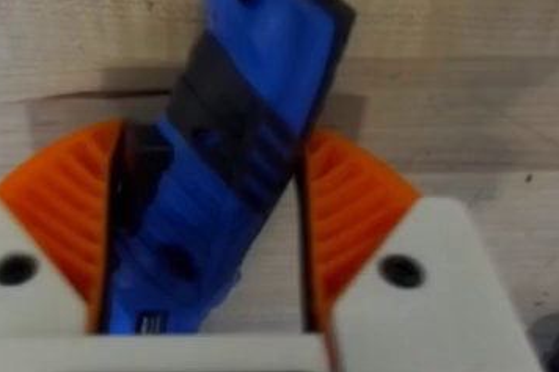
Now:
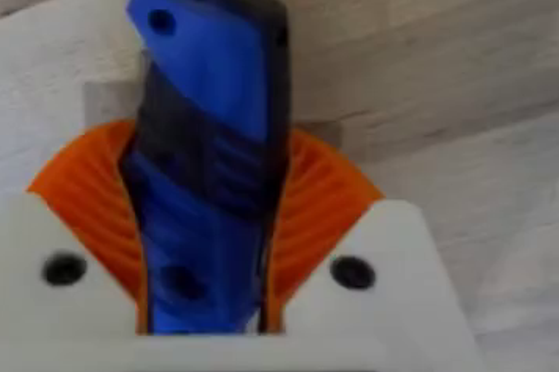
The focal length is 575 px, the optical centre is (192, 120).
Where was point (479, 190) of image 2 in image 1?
hidden
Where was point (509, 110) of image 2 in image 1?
[445, 160]
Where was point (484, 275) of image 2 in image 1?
hidden
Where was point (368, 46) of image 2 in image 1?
[359, 67]
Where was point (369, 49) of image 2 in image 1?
[359, 70]
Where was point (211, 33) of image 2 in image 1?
[292, 15]
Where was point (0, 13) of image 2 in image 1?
out of view
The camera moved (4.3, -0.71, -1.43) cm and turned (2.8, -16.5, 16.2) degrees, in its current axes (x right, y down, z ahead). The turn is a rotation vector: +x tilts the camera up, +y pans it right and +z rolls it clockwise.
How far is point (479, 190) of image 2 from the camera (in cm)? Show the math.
Match in image 1: hidden, so can't triangulate
Depth by eye ≈ 19.8 cm
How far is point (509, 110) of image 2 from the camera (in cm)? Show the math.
Match in image 1: (445, 160)
Lens distortion: small
With the camera's turn undone = (445, 160) rotated by (-2.8, 16.5, -16.2) degrees = (683, 85)
Shift in x = 683 − 509 = 174 px
Pixels from centre = 683 − 192 = 491 px
Depth = (focal length × move right − pixels from centre × move ahead) / shift = (575 × 4.3 − 491 × (-1.43)) / 174 = (2472.5 − (-702.13)) / 174 = 3174.63 / 174 = 18.2 cm
